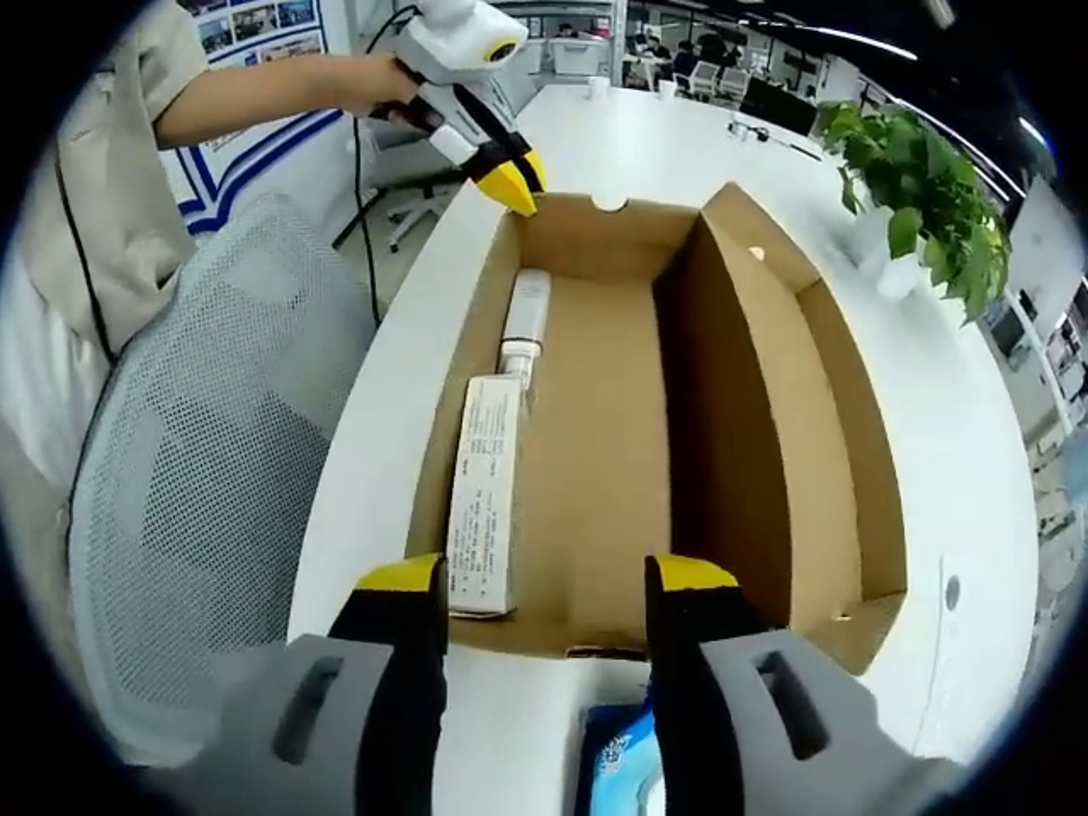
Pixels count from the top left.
Question: I'm wondering whether the box near [481, 500] is less wide than 70 millimetres. (yes/no)
Answer: yes

Question: please estimate depth for the box near [481, 500]
Answer: about 154 millimetres

